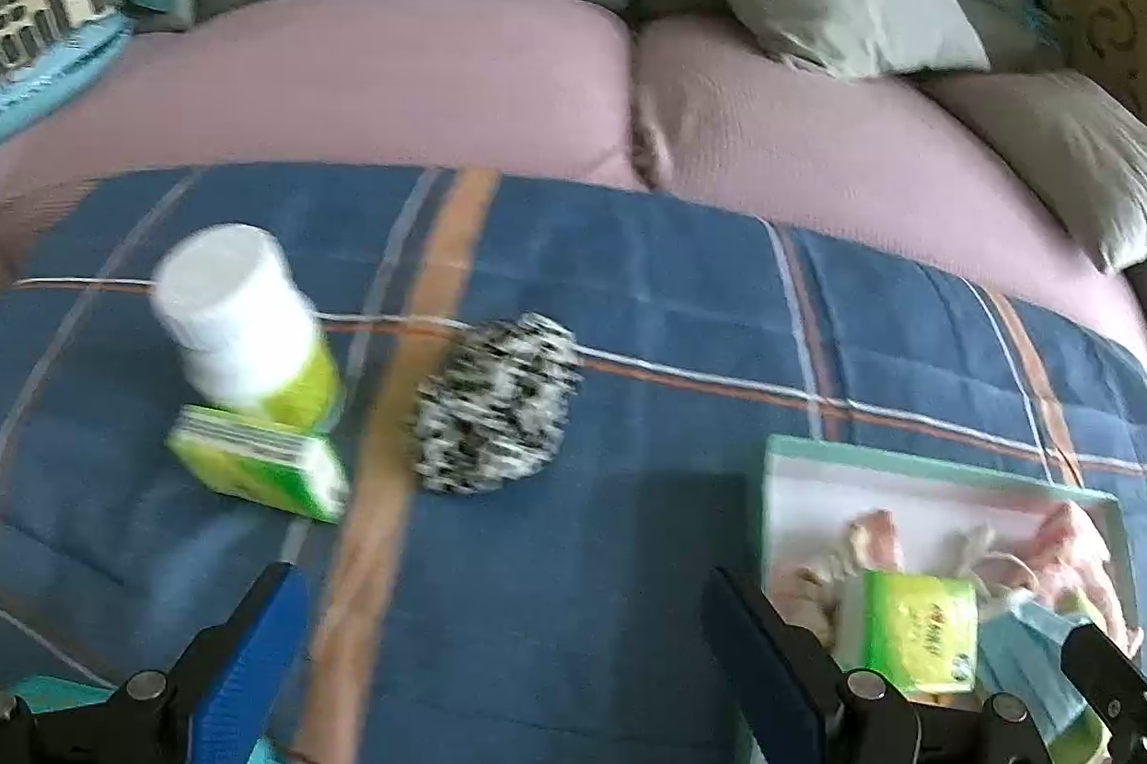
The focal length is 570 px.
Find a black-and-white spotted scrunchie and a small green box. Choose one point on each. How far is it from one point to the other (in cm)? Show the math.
Black-and-white spotted scrunchie: at (495, 407), depth ≈ 22.0 cm
Small green box: at (259, 467), depth ≈ 19.3 cm
Gap across the image ≈ 8.9 cm
Depth gap = 22.0 − 19.3 = 2.7 cm
Distance = √(gap across the image² + depth gap²) = √(8.9² + 2.7²) = 9.3 cm
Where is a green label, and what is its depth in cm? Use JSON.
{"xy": [305, 390], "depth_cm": 22.2}
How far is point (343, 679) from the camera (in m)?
0.19
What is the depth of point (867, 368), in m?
0.27
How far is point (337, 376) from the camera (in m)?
0.26
